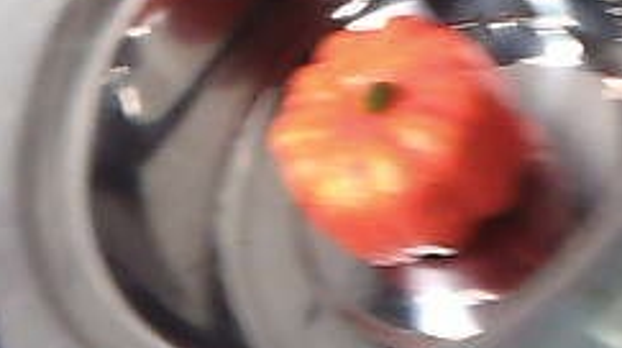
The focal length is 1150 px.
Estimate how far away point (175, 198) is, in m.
0.42
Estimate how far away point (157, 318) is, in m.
0.35
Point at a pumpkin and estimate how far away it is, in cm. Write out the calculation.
Pixel: (398, 131)
Edges: (321, 44), (475, 229)
Size in pixels = sqrt((475 - 321)**2 + (229 - 44)**2) = 241 px
Real size ~ 8.0 cm
Depth = focal length * real size / size in pixels = 1150 * 8.0 / 241 = 38.2 cm
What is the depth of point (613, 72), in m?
0.42
